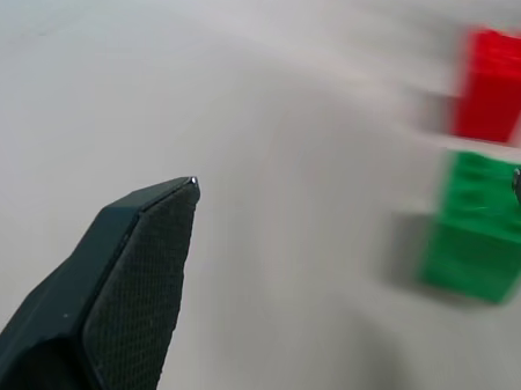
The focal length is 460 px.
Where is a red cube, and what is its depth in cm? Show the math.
Pixel: (504, 73)
Edges: (490, 140), (511, 35)
Size in pixels = sqrt((511 - 490)^2 + (140 - 35)^2) = 107 px
True size ≈ 4.6 cm
Depth = focal length * true size / size in pixels = 460 * 4.6 / 107 = 19.8 cm
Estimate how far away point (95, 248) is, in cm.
6.7
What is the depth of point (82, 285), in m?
0.06
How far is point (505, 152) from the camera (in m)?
0.19
